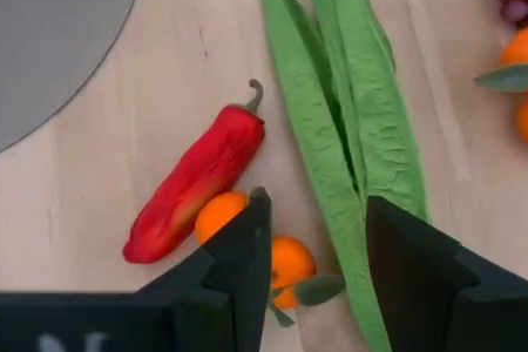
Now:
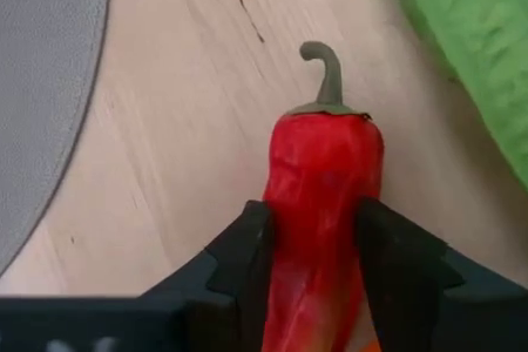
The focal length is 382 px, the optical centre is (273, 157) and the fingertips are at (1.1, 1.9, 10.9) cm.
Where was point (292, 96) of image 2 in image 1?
[216, 88]
